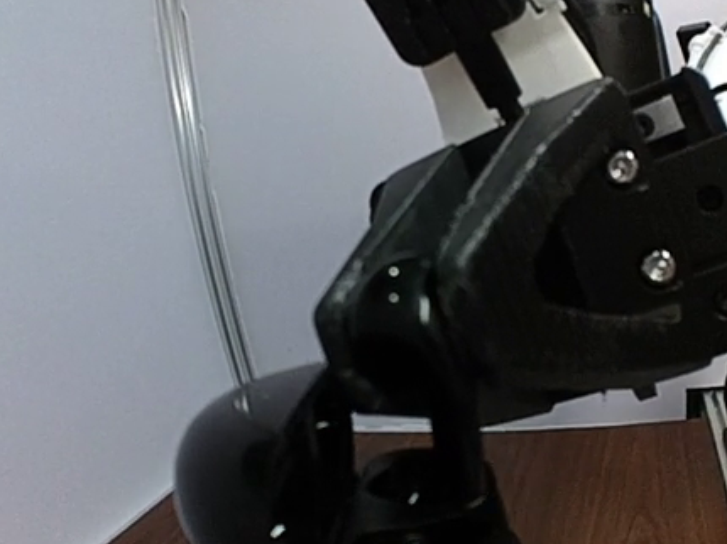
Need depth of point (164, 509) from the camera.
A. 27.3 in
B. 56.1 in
A
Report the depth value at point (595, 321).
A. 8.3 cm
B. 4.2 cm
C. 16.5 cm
A
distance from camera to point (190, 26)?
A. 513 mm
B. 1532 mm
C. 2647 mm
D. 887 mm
D
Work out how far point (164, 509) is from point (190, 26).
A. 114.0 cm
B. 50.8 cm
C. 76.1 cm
C
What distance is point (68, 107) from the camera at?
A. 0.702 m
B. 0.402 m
A
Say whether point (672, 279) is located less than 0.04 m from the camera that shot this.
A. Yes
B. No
B
